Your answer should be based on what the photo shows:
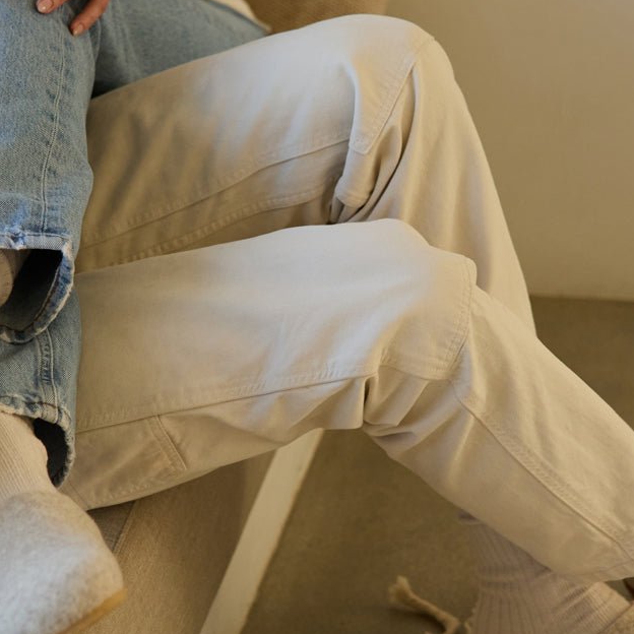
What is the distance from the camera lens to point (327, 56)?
1028 millimetres

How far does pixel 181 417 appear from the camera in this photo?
3.00ft

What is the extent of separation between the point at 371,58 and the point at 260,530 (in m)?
0.58

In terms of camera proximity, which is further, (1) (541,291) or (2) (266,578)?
(1) (541,291)

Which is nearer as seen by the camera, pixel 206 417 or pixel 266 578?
pixel 206 417

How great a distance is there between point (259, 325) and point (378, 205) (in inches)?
8.2

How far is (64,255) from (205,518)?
0.31 meters

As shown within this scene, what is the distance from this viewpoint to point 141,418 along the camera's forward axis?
0.91 m

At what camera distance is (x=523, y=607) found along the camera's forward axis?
3.58ft

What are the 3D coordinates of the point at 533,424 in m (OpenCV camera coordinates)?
(0.16, 0.08, 0.93)

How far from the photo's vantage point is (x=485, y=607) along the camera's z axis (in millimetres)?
1132

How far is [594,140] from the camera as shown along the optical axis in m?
1.72

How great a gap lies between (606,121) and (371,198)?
29.5 inches

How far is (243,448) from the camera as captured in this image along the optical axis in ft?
3.12

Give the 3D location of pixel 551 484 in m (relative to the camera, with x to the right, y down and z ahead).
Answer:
(0.18, 0.13, 0.94)

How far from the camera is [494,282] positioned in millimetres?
1066

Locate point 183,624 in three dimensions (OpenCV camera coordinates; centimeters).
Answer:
(-11, 25, 99)

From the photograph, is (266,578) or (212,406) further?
(266,578)

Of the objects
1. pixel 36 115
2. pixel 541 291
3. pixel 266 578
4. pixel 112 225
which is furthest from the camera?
pixel 541 291

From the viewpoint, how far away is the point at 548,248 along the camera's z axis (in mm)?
1816

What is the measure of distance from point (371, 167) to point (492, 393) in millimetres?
230

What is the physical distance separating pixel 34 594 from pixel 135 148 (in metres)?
0.51

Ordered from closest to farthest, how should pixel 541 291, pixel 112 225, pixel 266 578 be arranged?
pixel 112 225, pixel 266 578, pixel 541 291
